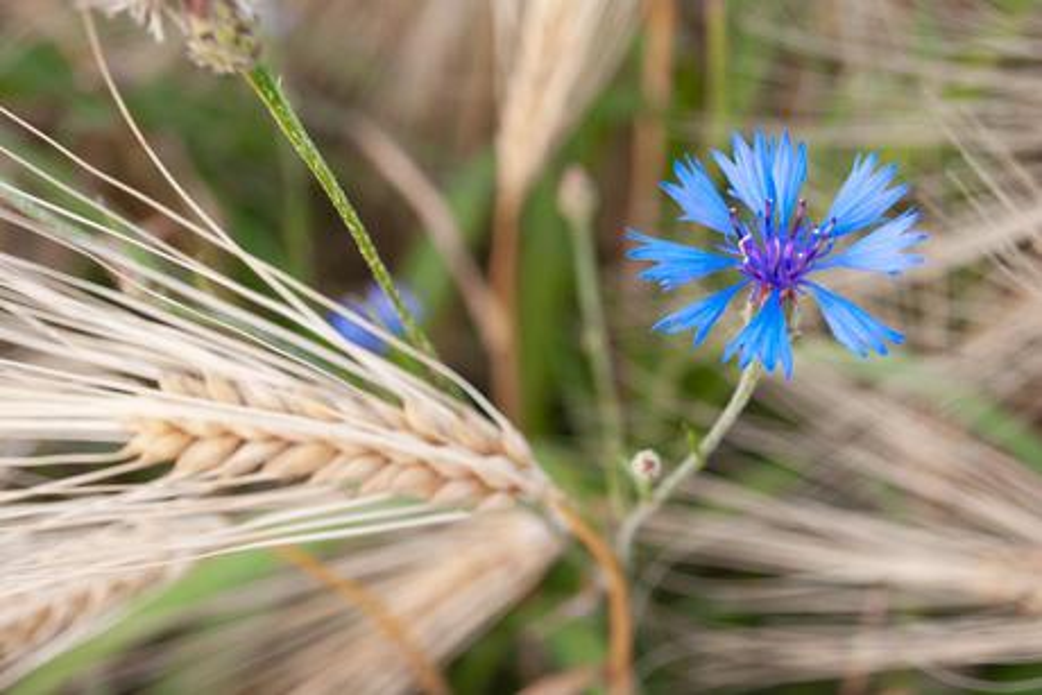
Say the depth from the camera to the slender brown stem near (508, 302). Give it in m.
0.418 m
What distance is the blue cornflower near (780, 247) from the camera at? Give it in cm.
27.8 cm
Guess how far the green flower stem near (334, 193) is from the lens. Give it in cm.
26.0 cm
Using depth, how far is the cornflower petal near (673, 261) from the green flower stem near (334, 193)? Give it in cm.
4.6 cm
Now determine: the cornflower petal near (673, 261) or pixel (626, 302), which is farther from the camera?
Pixel (626, 302)
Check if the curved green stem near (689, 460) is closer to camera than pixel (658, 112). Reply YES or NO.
YES
